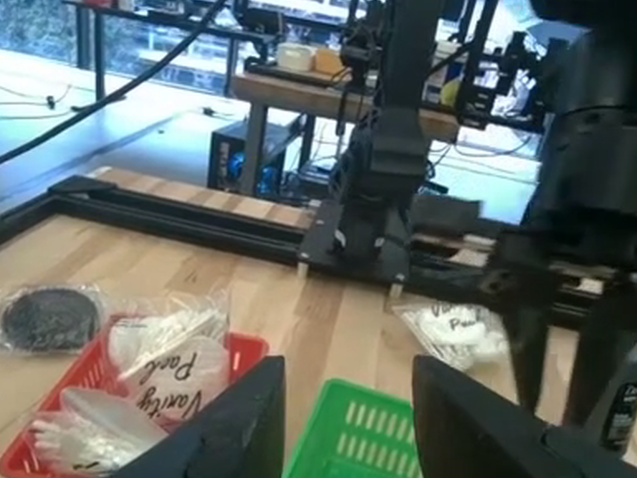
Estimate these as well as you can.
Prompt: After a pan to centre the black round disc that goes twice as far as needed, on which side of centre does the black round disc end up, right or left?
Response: right

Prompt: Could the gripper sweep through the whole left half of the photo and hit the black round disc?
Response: yes

